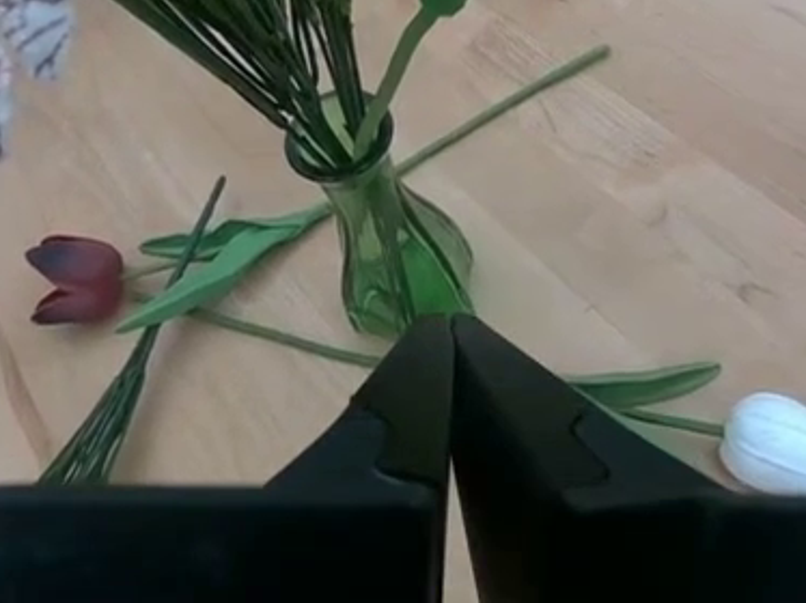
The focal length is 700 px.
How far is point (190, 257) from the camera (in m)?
0.361
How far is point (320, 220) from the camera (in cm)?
36.3
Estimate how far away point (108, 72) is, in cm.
46.0
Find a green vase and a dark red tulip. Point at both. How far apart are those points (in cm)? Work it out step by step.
Green vase: pixel (406, 246), depth ≈ 27.3 cm
Dark red tulip: pixel (78, 261), depth ≈ 34.9 cm
Difference across the image ≈ 16.3 cm
Depth difference = 34.9 - 27.3 = 7.6 cm
Total distance = √(difference across the image² + depth difference²) = √(16.3² + 7.6²) = 18.0 cm
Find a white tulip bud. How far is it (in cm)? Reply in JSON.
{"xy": [787, 451], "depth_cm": 23.8}
